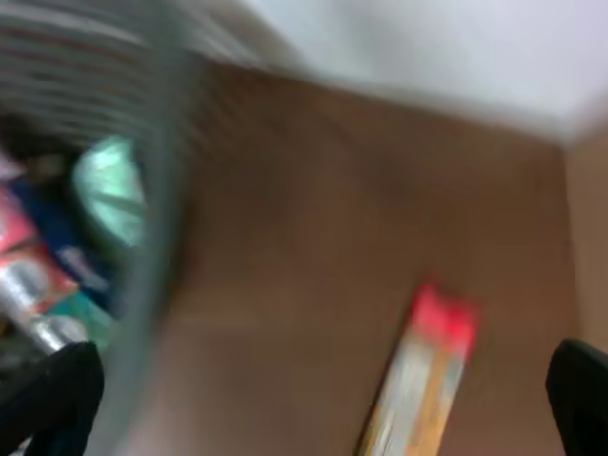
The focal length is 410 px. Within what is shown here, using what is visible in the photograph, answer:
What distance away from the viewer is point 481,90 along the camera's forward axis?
0.575 metres

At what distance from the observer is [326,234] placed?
20.75 inches

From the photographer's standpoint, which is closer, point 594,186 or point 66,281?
point 66,281

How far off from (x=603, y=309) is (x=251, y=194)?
0.497 m

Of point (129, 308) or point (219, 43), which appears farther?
point (219, 43)

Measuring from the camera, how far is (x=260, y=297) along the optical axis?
0.492m

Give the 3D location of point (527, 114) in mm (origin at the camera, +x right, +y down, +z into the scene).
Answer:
(350, -177, 619)

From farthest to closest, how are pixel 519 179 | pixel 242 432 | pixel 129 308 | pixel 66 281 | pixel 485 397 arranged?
pixel 519 179, pixel 485 397, pixel 242 432, pixel 66 281, pixel 129 308

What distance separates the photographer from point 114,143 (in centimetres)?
42.4

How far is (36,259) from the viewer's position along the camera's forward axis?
343 millimetres

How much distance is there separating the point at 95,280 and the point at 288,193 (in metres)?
0.247

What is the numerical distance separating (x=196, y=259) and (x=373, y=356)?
24.2 cm

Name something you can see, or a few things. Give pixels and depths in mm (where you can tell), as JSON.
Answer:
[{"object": "basket wall", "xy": [161, 253]}, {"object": "red packet", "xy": [427, 369], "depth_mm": 475}]

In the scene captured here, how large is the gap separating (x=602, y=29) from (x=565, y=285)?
1.111 feet

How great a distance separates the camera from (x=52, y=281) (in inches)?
13.70

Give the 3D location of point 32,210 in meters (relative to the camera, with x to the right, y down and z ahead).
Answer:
(-0.224, -0.014, 0.351)

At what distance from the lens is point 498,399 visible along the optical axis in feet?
1.677

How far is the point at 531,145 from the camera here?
0.628 meters
